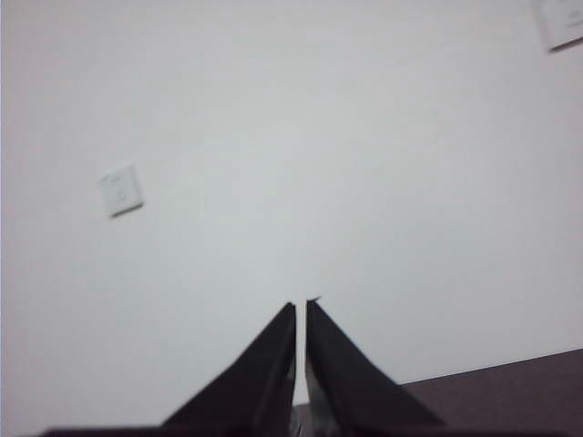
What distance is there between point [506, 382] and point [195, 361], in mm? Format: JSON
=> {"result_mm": 570}
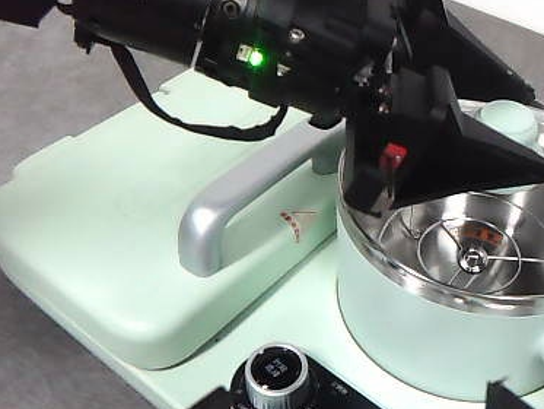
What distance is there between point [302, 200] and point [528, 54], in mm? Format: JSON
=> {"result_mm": 403}
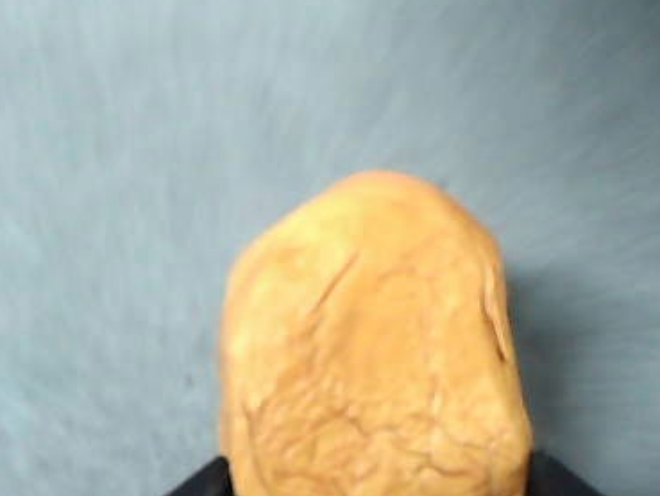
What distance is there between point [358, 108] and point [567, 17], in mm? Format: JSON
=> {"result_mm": 60}
